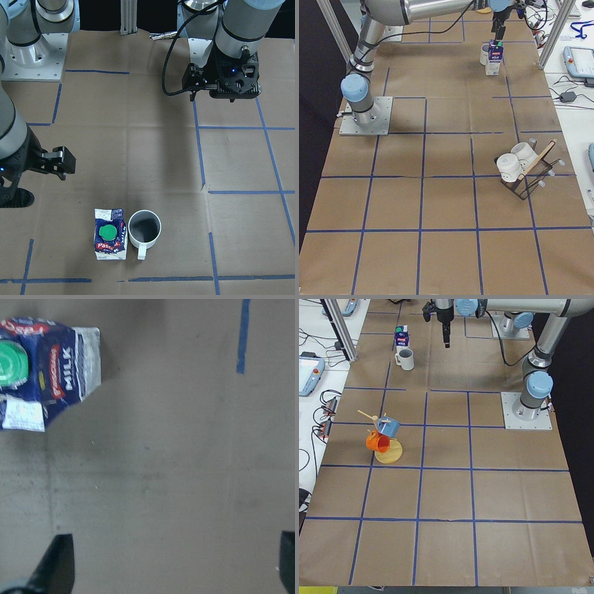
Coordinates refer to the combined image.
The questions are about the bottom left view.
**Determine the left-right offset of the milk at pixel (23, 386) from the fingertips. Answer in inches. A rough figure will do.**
Around 4 in to the left.

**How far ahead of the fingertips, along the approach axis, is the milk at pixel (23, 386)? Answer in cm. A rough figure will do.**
Around 9 cm forward.

